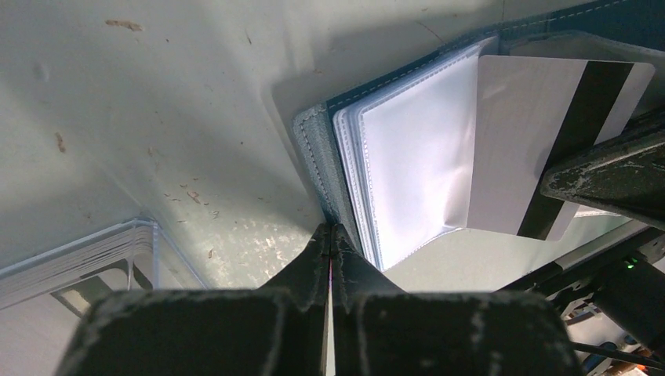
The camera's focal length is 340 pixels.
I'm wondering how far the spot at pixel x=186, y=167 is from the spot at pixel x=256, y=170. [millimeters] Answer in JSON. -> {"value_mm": 23}
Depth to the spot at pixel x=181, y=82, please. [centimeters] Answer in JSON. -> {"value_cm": 9.4}
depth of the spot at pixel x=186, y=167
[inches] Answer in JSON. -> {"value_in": 4.3}
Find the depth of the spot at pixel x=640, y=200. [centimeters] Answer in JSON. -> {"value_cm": 12.6}
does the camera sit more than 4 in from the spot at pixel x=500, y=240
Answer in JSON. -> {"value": true}
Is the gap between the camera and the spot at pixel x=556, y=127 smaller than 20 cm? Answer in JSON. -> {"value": true}
